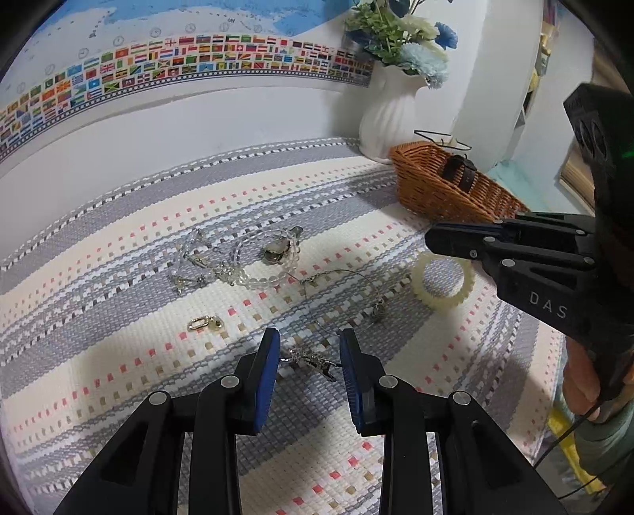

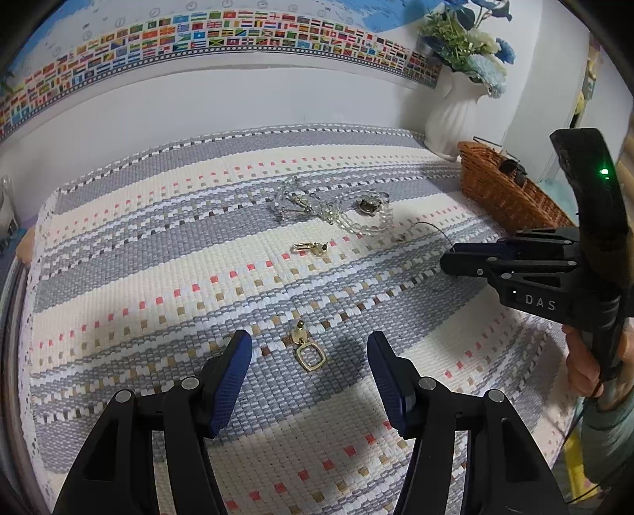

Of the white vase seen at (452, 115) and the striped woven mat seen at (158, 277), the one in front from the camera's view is the striped woven mat.
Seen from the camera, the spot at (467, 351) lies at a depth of 138 mm.
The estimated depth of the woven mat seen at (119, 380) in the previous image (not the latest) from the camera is 109 mm.
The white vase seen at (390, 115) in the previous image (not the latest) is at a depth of 312 mm.
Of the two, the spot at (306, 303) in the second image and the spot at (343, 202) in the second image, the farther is the spot at (343, 202) in the second image.
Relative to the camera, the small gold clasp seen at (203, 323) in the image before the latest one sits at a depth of 151 mm.
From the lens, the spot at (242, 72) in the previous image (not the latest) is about 222 mm away.
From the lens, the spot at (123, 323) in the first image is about 136 mm away.
